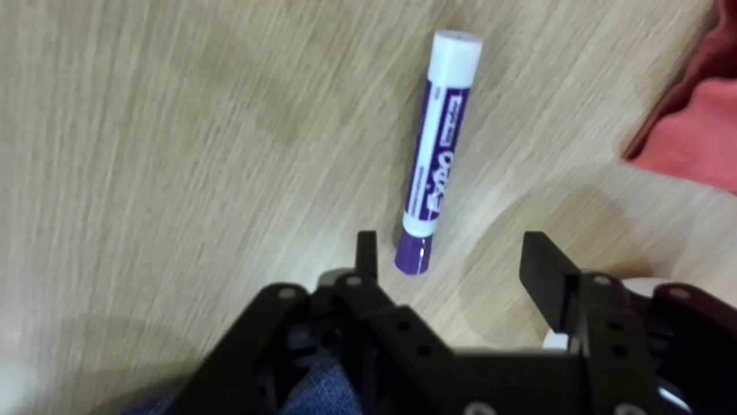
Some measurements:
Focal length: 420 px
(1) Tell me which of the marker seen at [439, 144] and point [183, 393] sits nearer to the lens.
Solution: Point [183, 393].
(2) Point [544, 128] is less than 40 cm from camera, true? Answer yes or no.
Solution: Yes.
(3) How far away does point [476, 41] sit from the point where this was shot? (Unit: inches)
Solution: 6.5 in.
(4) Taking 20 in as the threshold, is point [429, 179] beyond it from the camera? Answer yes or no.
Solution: No.
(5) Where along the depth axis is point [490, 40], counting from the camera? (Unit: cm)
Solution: 18.3 cm.
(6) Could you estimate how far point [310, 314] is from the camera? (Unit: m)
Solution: 0.115 m.
